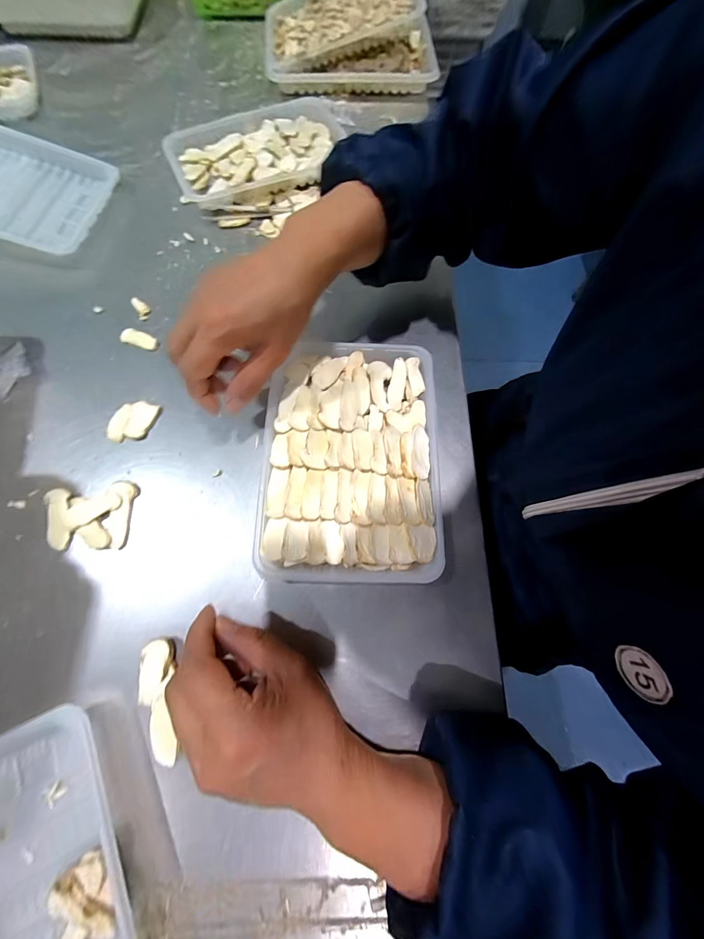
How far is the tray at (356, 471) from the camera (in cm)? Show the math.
Edges: (348, 343), (348, 583)
True span ≈ 22.8 cm
Span in pixels = 583 - 343 = 240 px
Focal length ≈ 340 px
Depth = focal length * true span / span in pixels = 340 * 22.8 / 240 = 32.3 cm
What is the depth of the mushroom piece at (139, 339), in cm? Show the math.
Edges: (120, 334), (158, 346)
True span ≈ 4.4 cm
Span in pixels = sqrt((158 - 120)^2 + (346 - 334)^2) = 40 px
Depth = focal length * true span / span in pixels = 340 * 4.4 / 40 = 37.4 cm
